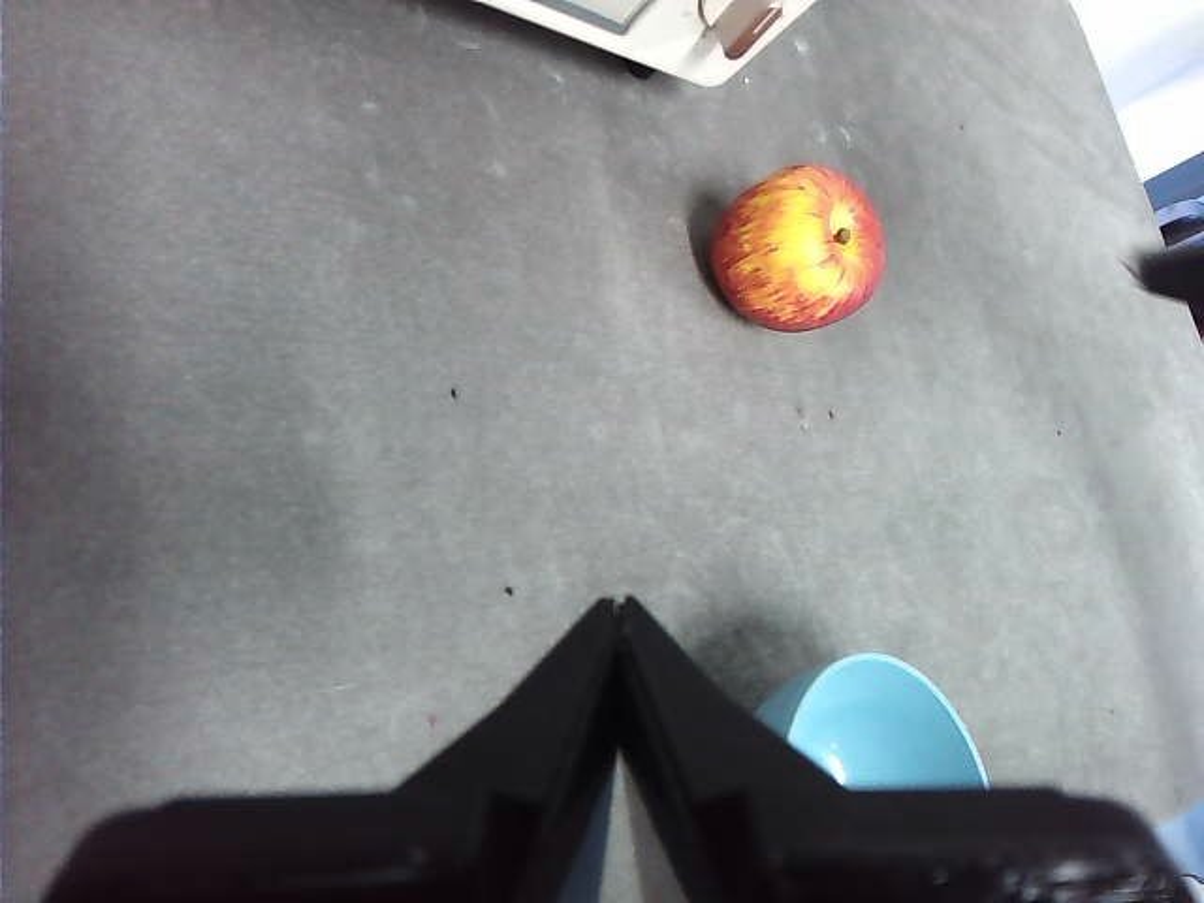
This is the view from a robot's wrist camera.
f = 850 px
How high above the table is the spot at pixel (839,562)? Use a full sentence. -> Measured up from the table, the spot at pixel (839,562) is at 0.0 cm.
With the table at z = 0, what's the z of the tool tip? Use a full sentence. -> The fingertips are 14.8 cm off the table.
